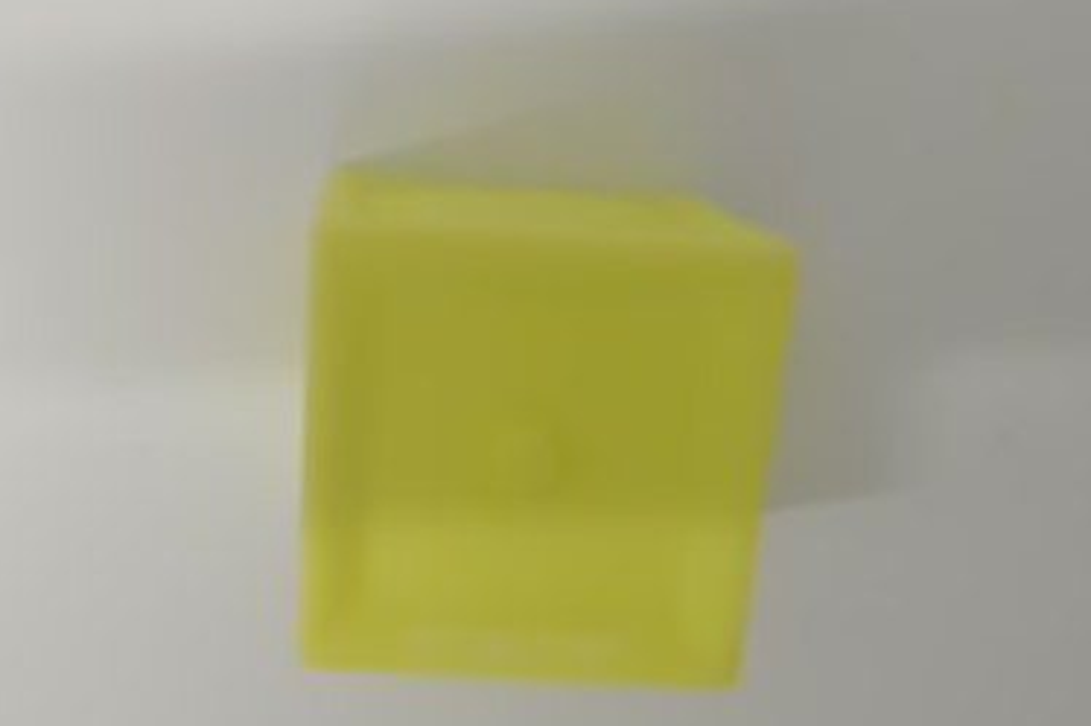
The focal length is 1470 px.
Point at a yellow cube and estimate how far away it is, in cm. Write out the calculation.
Pixel: (541, 409)
Edges: (307, 416), (767, 448)
Size in pixels = sqrt((767 - 307)^2 + (448 - 416)^2) = 461 px
Actual size: about 5.4 cm
Depth = focal length * actual size / size in pixels = 1470 * 5.4 / 461 = 17.2 cm
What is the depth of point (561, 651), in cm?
17.9
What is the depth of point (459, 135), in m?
0.211
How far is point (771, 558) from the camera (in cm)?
23.2
